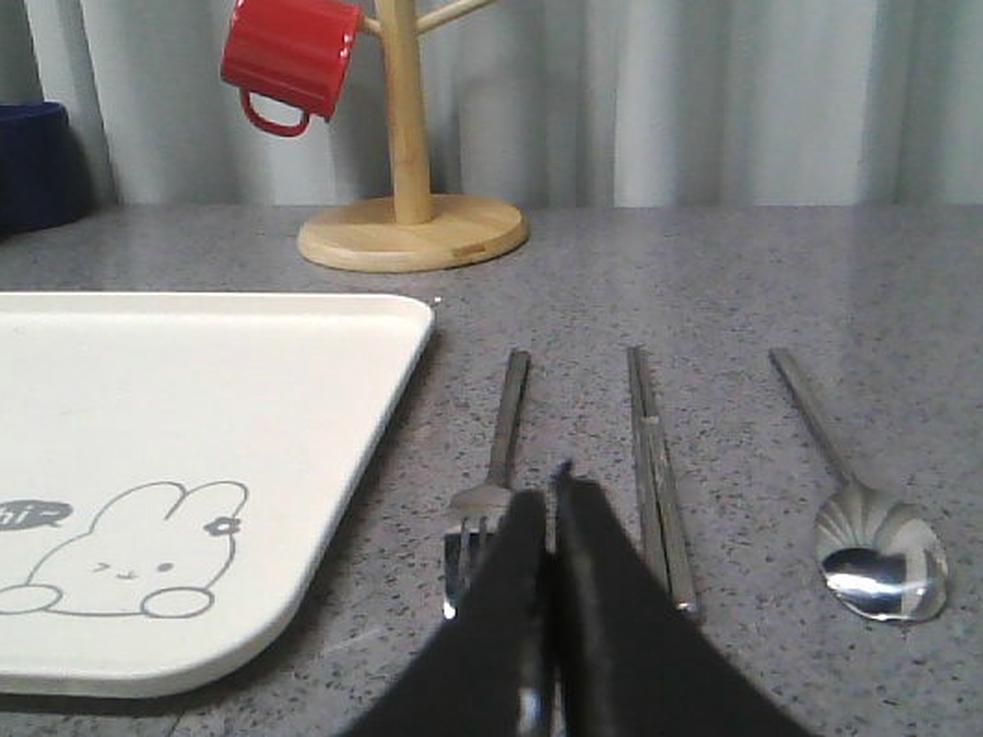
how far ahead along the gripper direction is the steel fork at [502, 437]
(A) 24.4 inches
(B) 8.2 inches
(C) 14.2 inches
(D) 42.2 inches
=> (B)
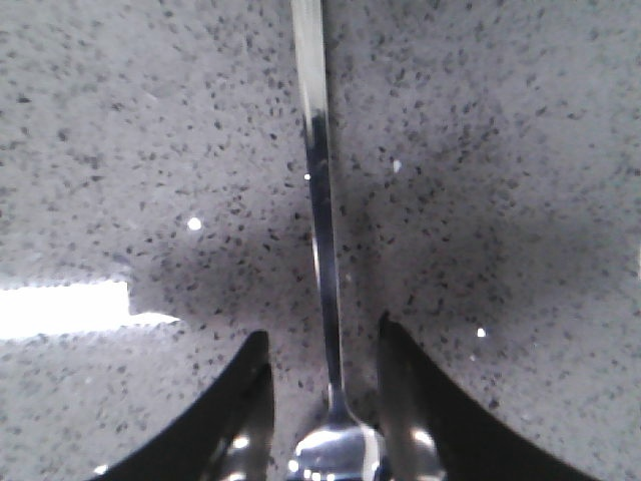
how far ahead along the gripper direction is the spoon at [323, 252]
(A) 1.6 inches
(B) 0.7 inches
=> (A)
